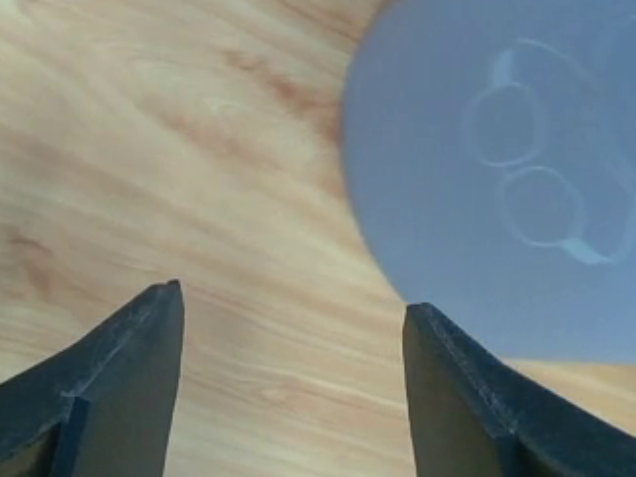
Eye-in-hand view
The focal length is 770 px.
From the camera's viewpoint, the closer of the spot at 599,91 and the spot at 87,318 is the spot at 599,91.
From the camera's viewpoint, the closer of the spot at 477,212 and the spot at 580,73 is the spot at 580,73.
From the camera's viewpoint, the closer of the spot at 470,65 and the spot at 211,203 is the spot at 470,65.
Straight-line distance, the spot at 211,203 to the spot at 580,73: 148 mm.
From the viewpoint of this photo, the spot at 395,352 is 334 mm away.
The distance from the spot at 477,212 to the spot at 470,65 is 51 mm.
